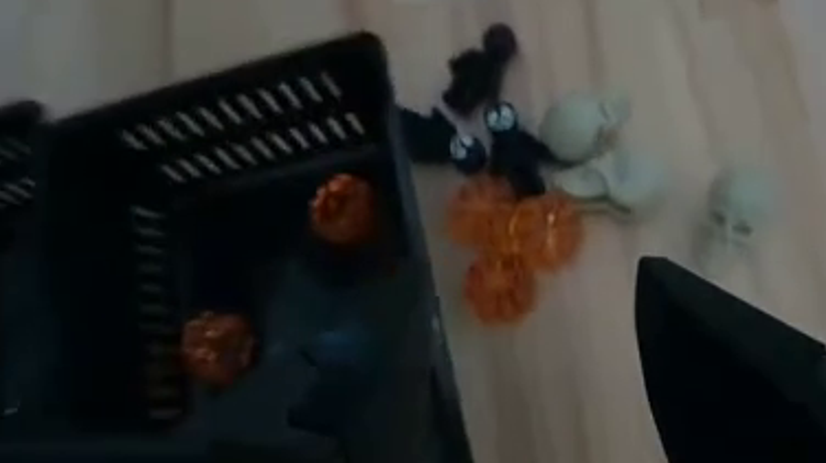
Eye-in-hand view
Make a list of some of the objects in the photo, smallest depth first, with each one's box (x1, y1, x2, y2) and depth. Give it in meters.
- white skull: [551, 149, 666, 219]; 0.227 m
- orange pumpkin: [464, 255, 536, 325]; 0.231 m
- orange pumpkin: [505, 193, 584, 272]; 0.231 m
- white skull: [696, 167, 778, 270]; 0.233 m
- white skull: [538, 92, 630, 162]; 0.234 m
- orange pumpkin: [182, 312, 257, 388]; 0.239 m
- orange pumpkin: [446, 176, 514, 248]; 0.240 m
- black toy with eyes: [483, 101, 554, 197]; 0.242 m
- orange pumpkin: [310, 173, 378, 246]; 0.244 m
- black toy with eyes: [400, 108, 488, 176]; 0.251 m
- black toy with eyes: [442, 24, 518, 118]; 0.254 m

